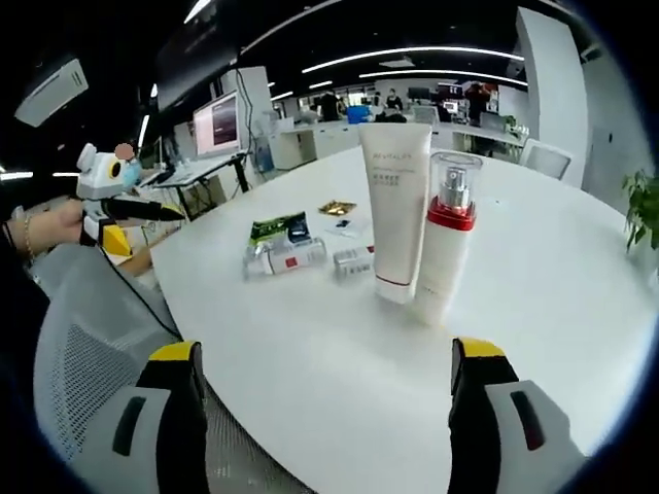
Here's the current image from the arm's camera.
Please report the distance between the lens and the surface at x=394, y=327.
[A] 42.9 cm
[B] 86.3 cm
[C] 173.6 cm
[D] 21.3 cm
D
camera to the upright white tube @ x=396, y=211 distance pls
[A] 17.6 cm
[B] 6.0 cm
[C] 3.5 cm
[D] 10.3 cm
A
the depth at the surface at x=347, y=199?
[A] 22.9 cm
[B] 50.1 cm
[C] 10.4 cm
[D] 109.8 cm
B
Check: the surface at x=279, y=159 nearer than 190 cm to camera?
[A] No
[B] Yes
A
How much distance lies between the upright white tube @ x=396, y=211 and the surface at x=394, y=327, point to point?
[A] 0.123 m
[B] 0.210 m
A
